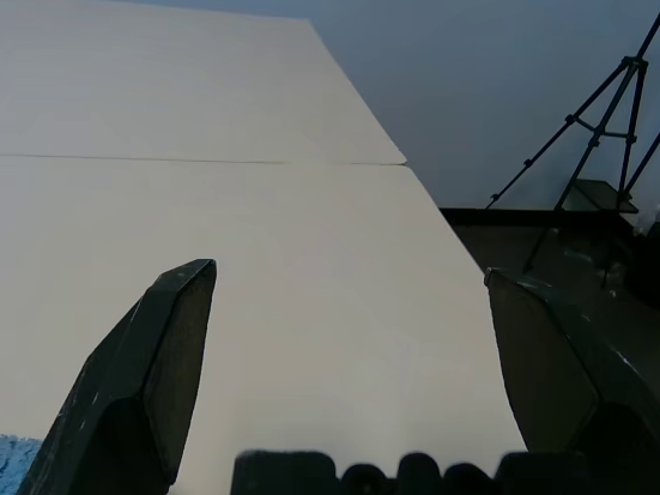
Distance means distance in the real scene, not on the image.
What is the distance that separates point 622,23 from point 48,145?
5.318 ft

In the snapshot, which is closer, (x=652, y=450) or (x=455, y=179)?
(x=652, y=450)

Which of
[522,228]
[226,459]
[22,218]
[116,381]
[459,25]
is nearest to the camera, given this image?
[116,381]

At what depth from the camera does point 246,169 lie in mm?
442

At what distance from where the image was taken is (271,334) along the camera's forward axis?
295 millimetres

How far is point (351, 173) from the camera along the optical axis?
0.47 metres

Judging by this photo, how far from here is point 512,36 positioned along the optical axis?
53.39 inches

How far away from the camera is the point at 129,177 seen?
398 mm

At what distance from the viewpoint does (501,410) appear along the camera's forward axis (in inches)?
11.11

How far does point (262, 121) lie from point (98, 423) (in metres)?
0.49

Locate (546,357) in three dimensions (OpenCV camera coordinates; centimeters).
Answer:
(4.5, 2.3, 10.0)

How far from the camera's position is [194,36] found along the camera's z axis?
713mm

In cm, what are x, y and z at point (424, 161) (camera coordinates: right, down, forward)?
(31.0, -28.4, 155.9)

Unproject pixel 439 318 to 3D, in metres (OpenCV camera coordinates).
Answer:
(0.076, 0.049, 0.334)

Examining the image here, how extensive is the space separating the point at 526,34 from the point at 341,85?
0.97 meters

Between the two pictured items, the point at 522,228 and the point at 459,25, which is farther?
the point at 522,228

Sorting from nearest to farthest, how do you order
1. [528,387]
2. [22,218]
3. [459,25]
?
1. [528,387]
2. [22,218]
3. [459,25]

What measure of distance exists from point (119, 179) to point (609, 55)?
1.61m

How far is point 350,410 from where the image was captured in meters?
0.26

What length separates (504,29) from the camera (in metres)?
1.34

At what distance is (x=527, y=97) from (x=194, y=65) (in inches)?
48.12

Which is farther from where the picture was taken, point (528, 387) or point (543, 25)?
point (543, 25)

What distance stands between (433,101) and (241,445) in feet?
4.43
